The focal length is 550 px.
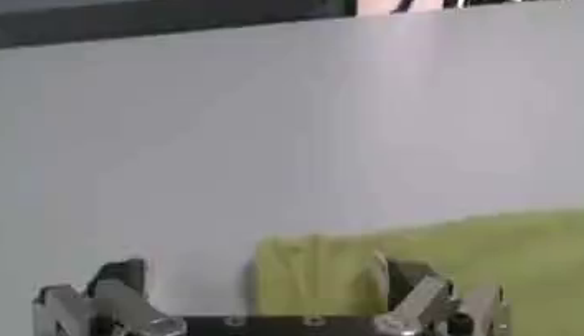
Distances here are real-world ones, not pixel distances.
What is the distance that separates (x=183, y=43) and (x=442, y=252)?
0.929 ft

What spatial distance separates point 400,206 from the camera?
27.0cm

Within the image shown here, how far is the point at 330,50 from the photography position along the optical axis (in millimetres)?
425

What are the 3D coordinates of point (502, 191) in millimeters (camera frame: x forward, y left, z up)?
(282, -102, -11)

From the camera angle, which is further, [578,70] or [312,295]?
[578,70]

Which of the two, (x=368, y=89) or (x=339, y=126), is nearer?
(x=339, y=126)

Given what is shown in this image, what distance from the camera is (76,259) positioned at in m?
0.233

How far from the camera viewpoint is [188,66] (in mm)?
401

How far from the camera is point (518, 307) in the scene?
0.724 feet

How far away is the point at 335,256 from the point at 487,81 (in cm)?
20.7

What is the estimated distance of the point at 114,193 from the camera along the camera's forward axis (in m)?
0.272

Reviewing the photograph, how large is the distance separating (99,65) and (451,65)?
0.862 ft

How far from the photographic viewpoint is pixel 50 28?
111.4 cm

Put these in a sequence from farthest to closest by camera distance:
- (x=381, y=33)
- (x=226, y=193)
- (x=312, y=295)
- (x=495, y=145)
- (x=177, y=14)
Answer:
1. (x=177, y=14)
2. (x=381, y=33)
3. (x=495, y=145)
4. (x=226, y=193)
5. (x=312, y=295)

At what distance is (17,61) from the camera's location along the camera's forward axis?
40.5 centimetres

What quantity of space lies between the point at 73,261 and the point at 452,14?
399 millimetres

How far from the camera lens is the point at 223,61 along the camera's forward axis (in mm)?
406

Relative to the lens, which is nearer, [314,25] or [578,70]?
[578,70]

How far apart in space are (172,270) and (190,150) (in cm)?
9.3

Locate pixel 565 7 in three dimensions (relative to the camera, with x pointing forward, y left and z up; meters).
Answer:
(0.512, -0.245, 0.147)

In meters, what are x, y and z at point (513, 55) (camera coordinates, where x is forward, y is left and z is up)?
(0.420, -0.163, 0.085)

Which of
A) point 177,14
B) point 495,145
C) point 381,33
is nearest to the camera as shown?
point 495,145

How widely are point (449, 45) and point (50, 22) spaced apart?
955mm
